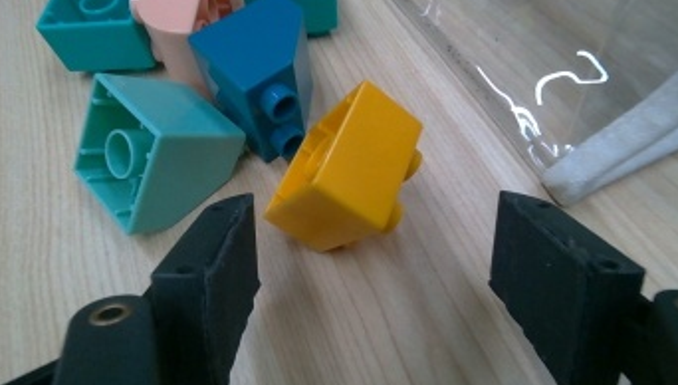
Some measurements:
Which is farther out, the spot at (605, 312) or the spot at (110, 251)? the spot at (110, 251)
Quick one: how much further out is the spot at (284, 211) than the spot at (569, 352)? Give it in centimetres. 2.2 centimeters
In terms of depth, which comes first from the camera: the spot at (508, 36) or the spot at (0, 338)? the spot at (0, 338)
